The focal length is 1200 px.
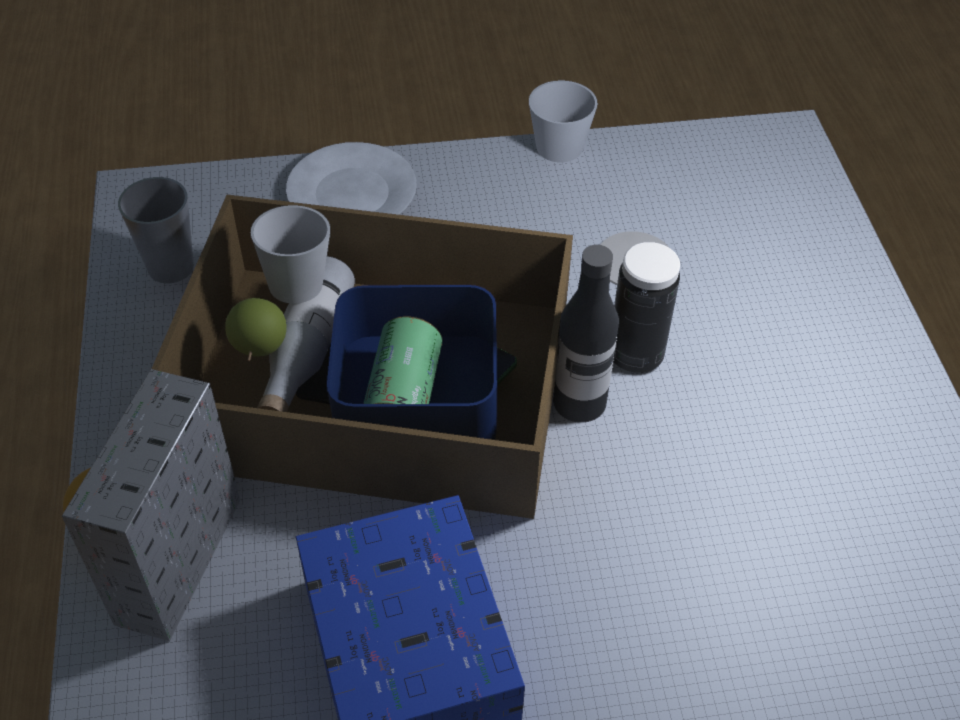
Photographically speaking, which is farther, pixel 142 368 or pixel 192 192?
pixel 192 192

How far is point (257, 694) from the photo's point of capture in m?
1.12

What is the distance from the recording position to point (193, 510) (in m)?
1.13

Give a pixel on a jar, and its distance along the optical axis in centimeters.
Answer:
(645, 305), 127.5 centimeters

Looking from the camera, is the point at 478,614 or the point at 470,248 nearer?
the point at 478,614

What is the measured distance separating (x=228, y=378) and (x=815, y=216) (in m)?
0.77

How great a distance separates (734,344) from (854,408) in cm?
15.3

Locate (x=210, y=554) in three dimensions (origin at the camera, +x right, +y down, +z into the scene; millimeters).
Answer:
(-270, 195, 1203)

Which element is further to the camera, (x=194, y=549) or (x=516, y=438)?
(x=516, y=438)

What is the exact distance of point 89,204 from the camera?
2823 millimetres

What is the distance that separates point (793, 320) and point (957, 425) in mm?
219

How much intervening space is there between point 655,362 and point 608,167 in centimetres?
35.2

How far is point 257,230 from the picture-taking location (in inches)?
51.11

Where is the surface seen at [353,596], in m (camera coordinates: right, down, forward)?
(-0.114, 0.214, 1.085)

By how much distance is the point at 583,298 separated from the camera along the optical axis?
119.5 centimetres

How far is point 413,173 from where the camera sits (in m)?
1.56

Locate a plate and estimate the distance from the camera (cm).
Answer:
[353,178], 156.8 cm

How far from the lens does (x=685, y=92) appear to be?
3116mm

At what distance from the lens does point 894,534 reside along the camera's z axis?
4.054 feet
